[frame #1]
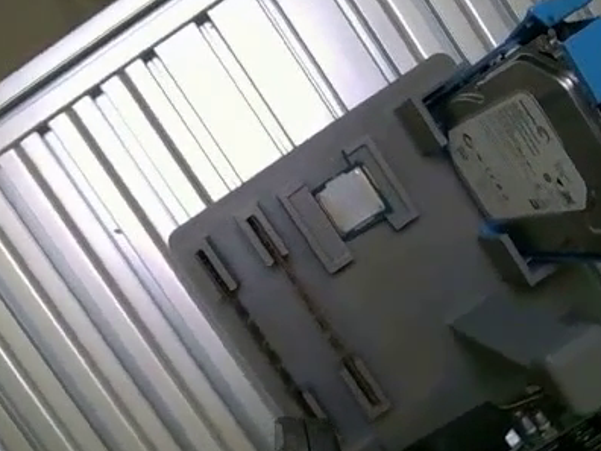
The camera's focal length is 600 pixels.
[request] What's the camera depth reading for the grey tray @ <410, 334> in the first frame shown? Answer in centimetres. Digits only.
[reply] 37.3
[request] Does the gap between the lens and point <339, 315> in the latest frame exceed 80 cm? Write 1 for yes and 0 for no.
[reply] 0
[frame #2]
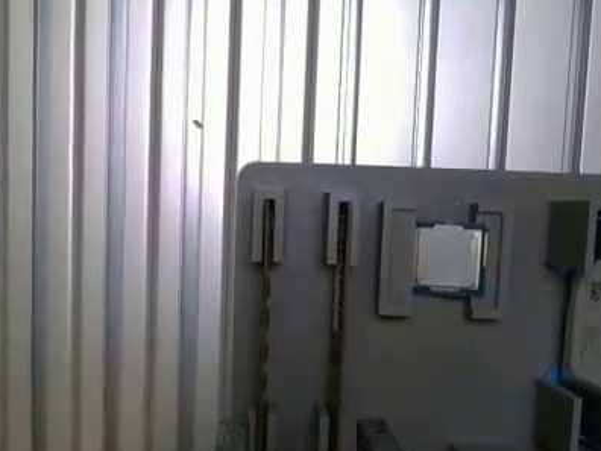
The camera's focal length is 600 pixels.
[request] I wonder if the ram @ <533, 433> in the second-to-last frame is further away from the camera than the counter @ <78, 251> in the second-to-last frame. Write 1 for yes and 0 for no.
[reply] 0
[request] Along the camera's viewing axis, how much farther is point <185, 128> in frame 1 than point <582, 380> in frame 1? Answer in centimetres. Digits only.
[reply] 13.2
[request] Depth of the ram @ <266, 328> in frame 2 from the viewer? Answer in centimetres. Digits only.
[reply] 30.5
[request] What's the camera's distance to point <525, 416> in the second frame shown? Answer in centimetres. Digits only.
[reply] 31.6
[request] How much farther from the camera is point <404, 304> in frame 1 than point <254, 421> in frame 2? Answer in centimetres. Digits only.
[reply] 7.6
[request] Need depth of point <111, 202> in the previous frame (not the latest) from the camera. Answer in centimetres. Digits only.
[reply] 36.9
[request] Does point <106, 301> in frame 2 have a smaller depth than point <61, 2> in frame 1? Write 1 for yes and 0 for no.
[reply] 1
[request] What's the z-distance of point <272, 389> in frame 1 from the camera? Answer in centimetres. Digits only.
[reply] 36.8
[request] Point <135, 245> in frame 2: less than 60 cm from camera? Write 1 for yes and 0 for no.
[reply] 1
